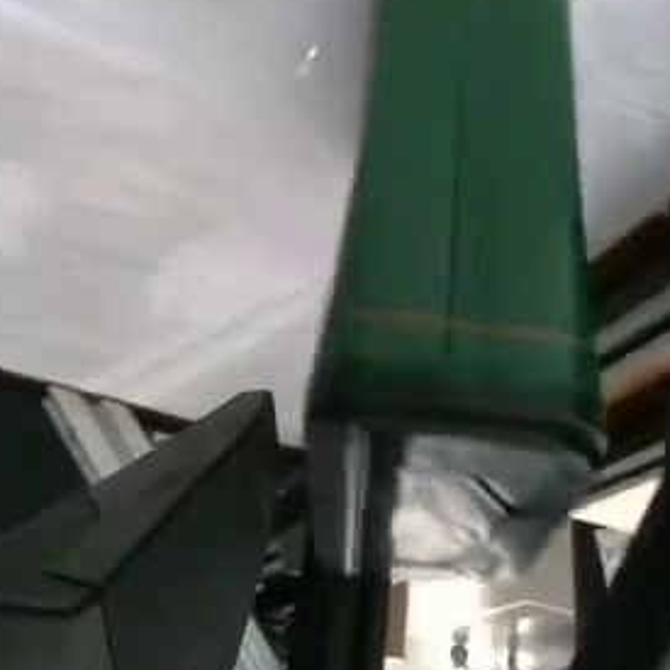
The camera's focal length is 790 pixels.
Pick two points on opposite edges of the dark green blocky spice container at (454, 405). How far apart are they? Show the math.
Physical size: about 2.9 cm
Edges: (342, 253), (583, 253)
Size in pixels = 583 - 342 = 241 px
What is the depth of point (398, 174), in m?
0.099
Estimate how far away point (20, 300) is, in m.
0.224
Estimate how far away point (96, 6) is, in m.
0.136
